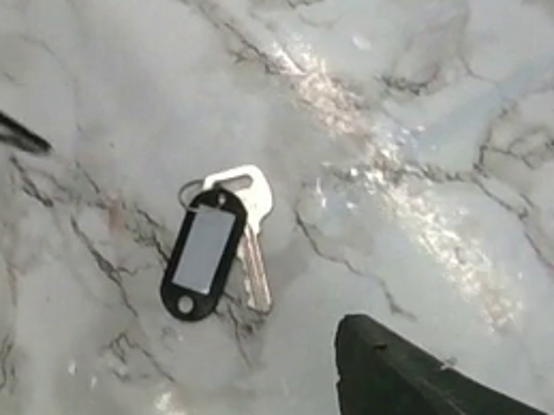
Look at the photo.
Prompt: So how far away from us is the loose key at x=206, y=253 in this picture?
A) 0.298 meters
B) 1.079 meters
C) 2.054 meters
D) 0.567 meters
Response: A)

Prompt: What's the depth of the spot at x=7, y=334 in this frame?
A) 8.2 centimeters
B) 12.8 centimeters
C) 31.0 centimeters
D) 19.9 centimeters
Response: C)

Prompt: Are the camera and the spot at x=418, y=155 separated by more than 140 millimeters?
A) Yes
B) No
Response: A)

